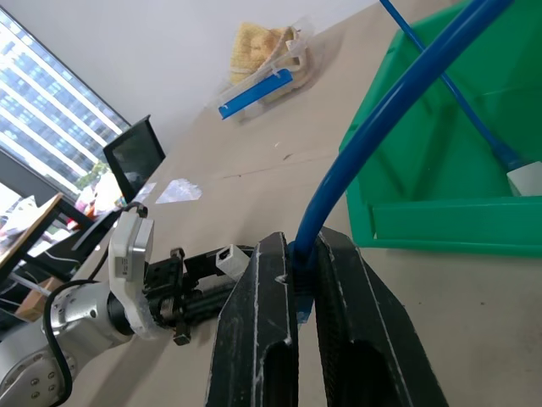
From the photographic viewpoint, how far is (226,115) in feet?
1.91

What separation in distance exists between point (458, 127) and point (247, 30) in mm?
402

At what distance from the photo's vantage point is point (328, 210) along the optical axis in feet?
0.24

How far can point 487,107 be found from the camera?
0.24 m

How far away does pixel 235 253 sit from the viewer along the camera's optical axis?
0.28 metres

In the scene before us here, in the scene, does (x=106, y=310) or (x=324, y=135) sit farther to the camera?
(x=324, y=135)

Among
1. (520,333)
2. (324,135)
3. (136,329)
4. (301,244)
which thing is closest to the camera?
(301,244)

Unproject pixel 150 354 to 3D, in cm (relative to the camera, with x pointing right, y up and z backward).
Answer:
(-11.5, -15.0, -32.8)

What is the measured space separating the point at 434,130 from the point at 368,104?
0.07 metres

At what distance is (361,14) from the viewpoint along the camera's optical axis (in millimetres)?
569

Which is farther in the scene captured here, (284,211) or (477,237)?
(284,211)

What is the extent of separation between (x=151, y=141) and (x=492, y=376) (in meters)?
1.02

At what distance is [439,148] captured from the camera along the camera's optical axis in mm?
240

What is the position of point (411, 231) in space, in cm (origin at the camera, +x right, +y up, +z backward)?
(7.9, -1.5, -18.3)

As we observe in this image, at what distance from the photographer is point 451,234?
6.67 inches

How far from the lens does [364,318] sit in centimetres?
6.1

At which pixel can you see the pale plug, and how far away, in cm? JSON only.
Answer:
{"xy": [525, 175], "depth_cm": 17.4}
